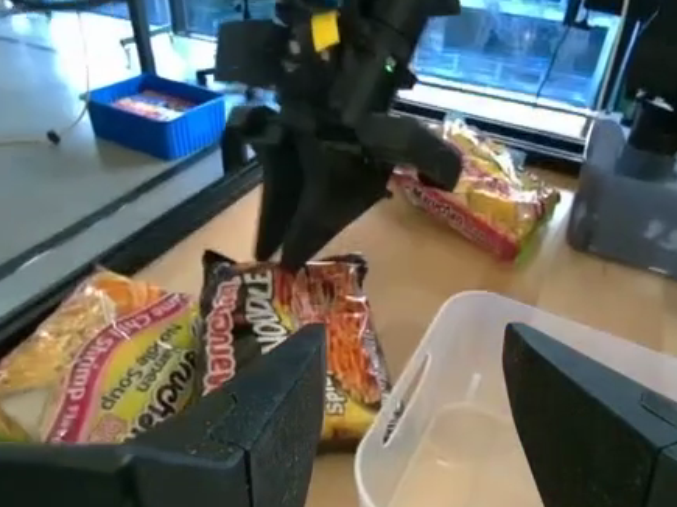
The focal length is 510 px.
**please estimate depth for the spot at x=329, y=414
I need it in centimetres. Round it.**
Around 26 centimetres.

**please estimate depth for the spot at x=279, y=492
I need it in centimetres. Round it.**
Around 7 centimetres.

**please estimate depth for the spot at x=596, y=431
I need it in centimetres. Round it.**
Around 7 centimetres.

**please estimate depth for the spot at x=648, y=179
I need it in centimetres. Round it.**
Around 50 centimetres.

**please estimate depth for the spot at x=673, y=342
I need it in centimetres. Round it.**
Around 36 centimetres.

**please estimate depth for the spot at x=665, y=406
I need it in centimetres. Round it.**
Around 7 centimetres.

